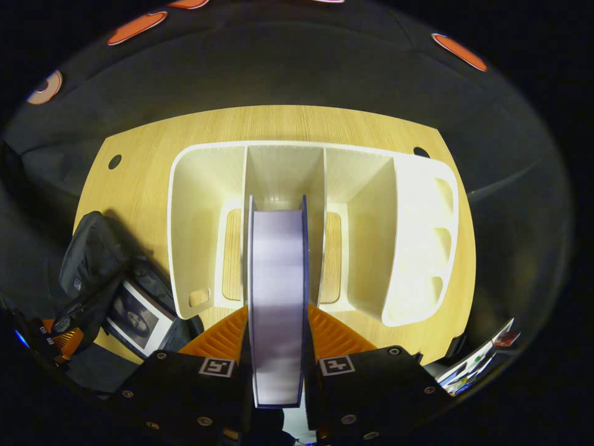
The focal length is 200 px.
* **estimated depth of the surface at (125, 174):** 365 millimeters
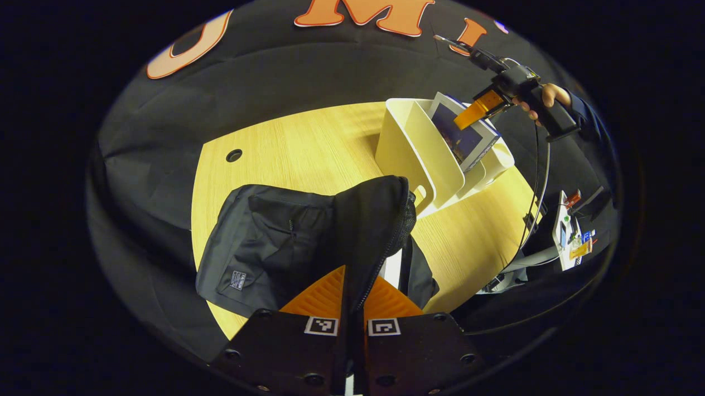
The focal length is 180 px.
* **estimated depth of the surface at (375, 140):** 532 millimeters
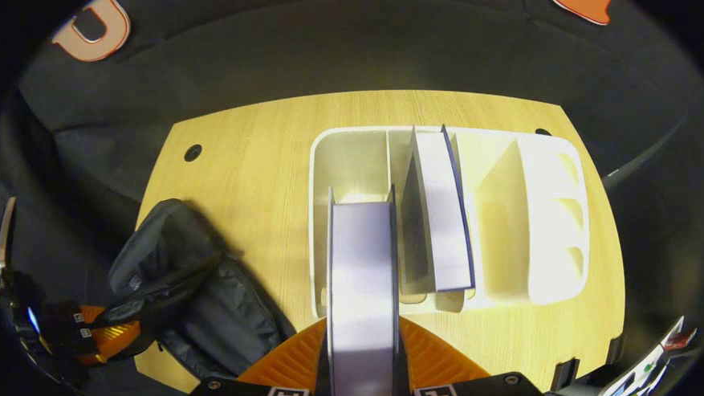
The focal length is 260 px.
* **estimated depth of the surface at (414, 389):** 60 millimeters
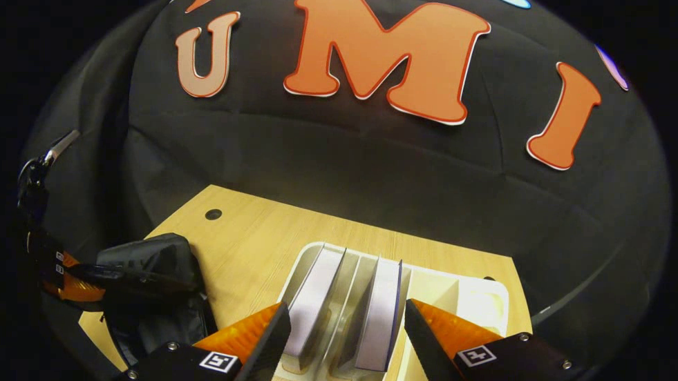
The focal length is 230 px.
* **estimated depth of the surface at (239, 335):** 86 millimeters
